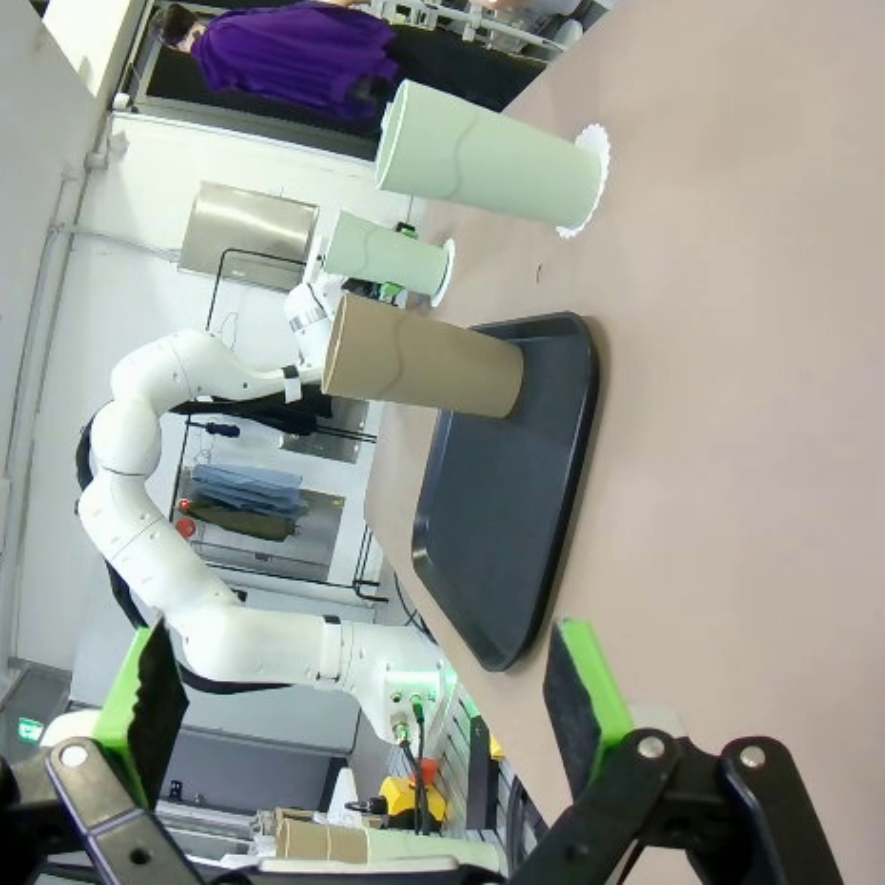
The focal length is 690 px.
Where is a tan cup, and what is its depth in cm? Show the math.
Pixel: (389, 353)
Endpoints: (418, 403), (432, 320)
Apparent size = √((432 − 418)² + (403 − 320)²) = 84 px
Physical size ≈ 6.8 cm
Distance = focal length × physical size / apparent size = 690 × 6.8 / 84 = 55.9 cm
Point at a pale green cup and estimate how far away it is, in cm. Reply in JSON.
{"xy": [452, 151], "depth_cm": 44.6}
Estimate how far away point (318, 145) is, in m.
4.251
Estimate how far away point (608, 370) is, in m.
0.423
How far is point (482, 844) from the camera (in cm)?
70.4
